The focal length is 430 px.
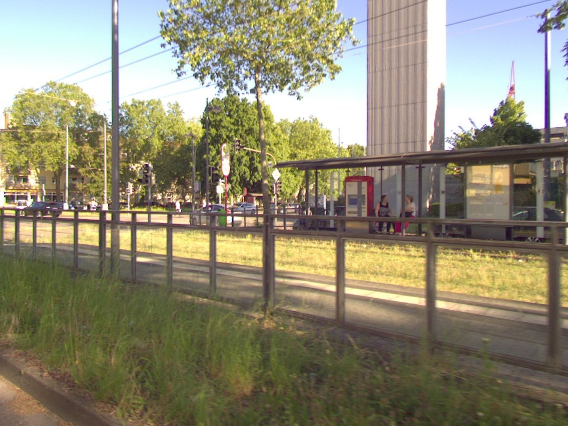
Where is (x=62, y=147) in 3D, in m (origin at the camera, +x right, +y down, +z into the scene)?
(-35.62, -10.22, 66.89)

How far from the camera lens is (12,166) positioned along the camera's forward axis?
75218mm

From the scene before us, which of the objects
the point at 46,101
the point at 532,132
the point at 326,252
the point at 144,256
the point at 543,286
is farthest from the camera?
the point at 46,101

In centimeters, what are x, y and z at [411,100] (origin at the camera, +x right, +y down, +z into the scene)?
(1012, -873, 3553)

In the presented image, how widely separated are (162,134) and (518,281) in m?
65.8

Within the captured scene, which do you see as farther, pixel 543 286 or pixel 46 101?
pixel 46 101

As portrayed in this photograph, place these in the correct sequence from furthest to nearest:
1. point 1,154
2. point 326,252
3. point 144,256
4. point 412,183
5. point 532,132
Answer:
1. point 1,154
2. point 532,132
3. point 412,183
4. point 326,252
5. point 144,256

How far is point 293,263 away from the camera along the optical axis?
9.95m

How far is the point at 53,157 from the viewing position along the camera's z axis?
66849mm

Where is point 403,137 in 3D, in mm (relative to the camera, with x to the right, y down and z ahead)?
(9526, -5969, 35943)

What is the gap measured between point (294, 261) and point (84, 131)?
75500mm

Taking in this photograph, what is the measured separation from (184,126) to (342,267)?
228 feet

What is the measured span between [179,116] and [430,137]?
49.1 meters

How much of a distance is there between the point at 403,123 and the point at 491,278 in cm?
2969

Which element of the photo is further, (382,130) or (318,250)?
(382,130)

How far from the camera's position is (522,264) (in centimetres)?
1009

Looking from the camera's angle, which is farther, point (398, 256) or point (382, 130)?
point (382, 130)

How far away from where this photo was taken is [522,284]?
7772mm

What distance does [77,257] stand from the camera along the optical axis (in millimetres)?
8402

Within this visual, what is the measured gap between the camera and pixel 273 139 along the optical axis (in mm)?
67193

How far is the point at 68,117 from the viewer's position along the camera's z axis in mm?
66380

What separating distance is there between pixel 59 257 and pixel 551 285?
876 centimetres

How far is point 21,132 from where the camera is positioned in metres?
68.5
